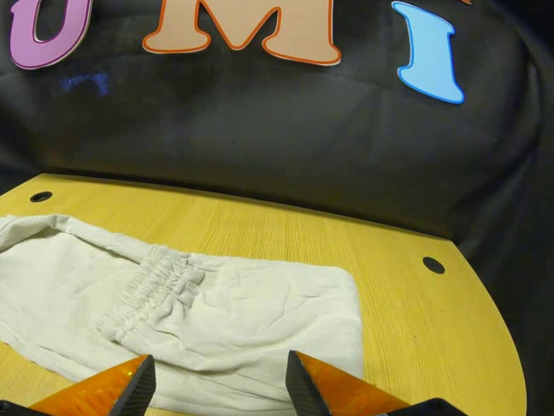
Am I right that point (174, 43) is closer to the camera than point (9, 323), or not? Return a boolean.
Answer:
false
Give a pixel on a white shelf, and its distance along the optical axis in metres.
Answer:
white shelf not visible
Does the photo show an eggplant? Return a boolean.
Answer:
false
Give a pixel on the gathered waist, and its distance along the optical axis in metres.
Answer:
(154, 290), 0.25 metres
